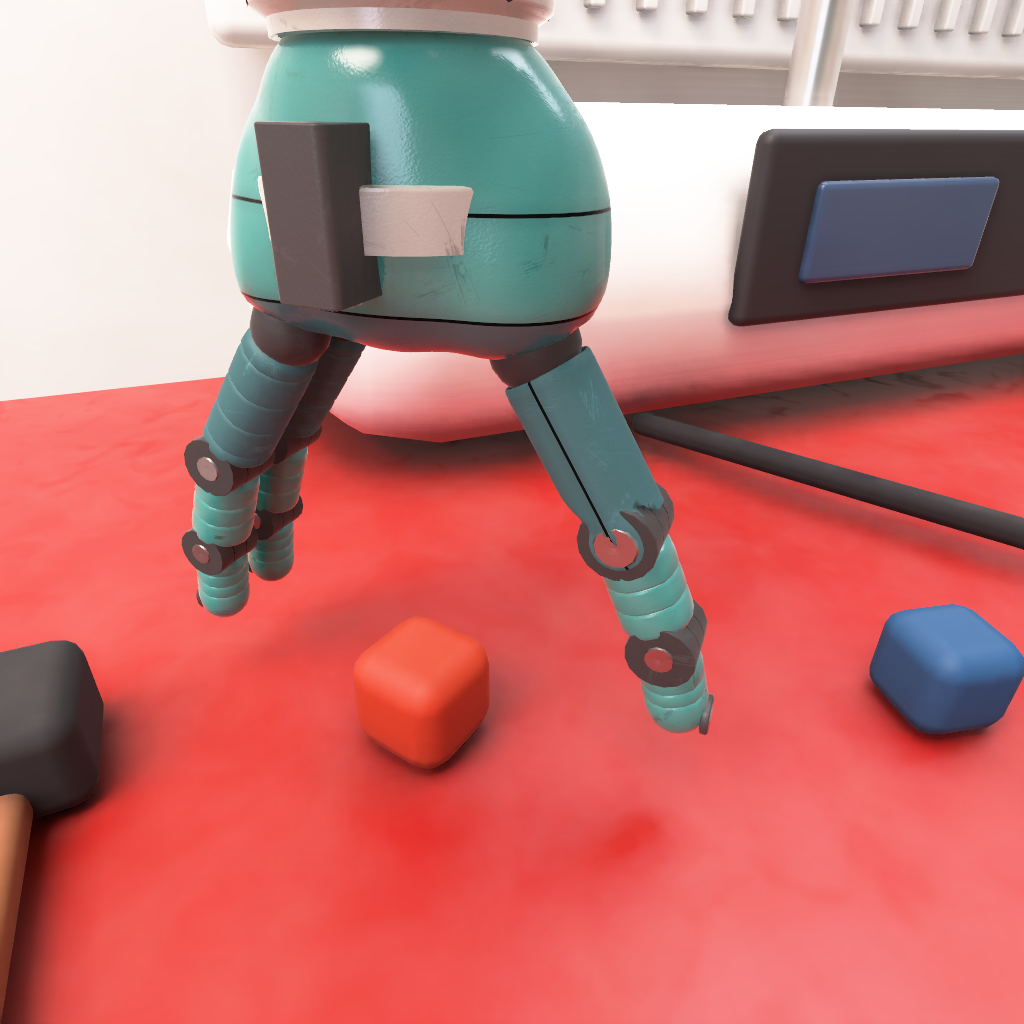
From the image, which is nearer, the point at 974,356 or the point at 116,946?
the point at 116,946

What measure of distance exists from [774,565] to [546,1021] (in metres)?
0.21

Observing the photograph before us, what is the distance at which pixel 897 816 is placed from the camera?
0.20 metres

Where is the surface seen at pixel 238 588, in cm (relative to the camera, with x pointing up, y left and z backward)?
(-2.5, 8.9, -22.7)

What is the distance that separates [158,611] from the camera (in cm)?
28.0

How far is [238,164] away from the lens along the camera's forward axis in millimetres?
152

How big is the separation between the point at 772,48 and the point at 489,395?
0.89 metres

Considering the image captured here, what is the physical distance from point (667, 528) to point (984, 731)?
15.0 cm

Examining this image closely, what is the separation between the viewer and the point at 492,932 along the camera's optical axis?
0.17 m

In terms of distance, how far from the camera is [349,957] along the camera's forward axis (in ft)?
0.55

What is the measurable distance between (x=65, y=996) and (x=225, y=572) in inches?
4.35

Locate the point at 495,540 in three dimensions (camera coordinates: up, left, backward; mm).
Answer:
(-13, 8, -330)

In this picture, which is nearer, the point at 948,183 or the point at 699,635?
the point at 699,635

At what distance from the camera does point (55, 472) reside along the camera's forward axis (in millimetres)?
384

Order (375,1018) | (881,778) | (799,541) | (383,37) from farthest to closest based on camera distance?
(799,541)
(881,778)
(375,1018)
(383,37)

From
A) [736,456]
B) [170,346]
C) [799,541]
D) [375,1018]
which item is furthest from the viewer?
[170,346]

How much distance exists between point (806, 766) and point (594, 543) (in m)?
0.11

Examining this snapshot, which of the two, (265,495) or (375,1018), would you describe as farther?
(265,495)

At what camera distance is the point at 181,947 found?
16.9 cm

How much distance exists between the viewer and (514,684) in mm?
248

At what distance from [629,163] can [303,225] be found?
0.27 metres

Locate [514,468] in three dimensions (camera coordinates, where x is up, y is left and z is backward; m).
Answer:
(0.025, -0.001, -0.395)

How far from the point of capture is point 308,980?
6.42 inches
